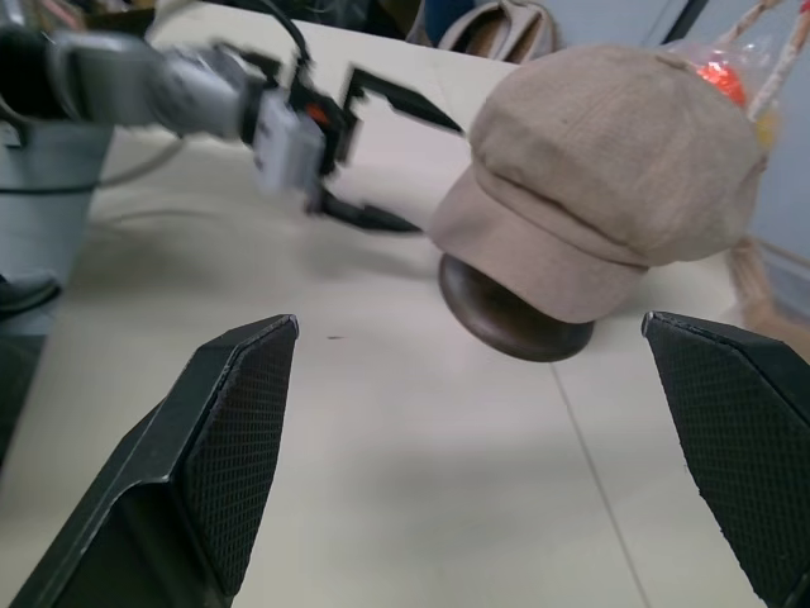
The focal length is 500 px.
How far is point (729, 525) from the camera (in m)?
0.077
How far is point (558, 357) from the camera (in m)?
0.448
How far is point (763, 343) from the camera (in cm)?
7.6
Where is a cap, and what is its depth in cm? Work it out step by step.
Location: (608, 165)
Endpoints: (531, 303), (679, 59)
Apparent span = √((679 - 531)² + (303 - 59)²) = 285 px
True span ≈ 18.2 cm
Depth = focal length · true span / apparent span = 500 · 18.2 / 285 = 31.9 cm
